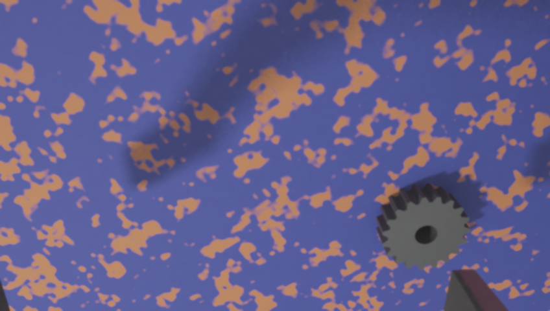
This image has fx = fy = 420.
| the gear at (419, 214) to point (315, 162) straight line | 34 mm |
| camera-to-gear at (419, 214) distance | 125 mm |
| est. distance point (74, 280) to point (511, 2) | 156 mm |
